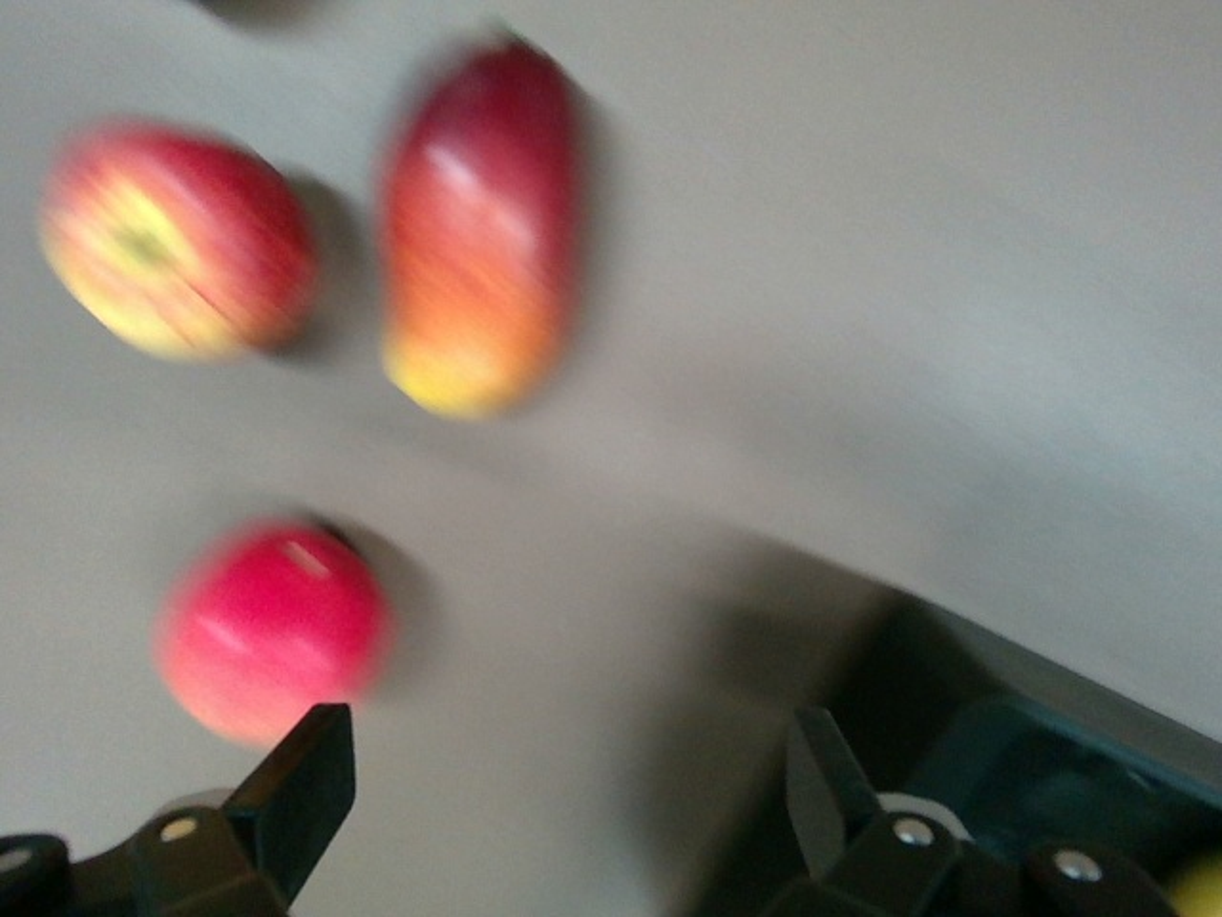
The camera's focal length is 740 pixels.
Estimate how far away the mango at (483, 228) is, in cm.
23.3
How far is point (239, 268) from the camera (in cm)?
22.8
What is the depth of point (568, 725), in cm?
32.9
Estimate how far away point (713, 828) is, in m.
0.341
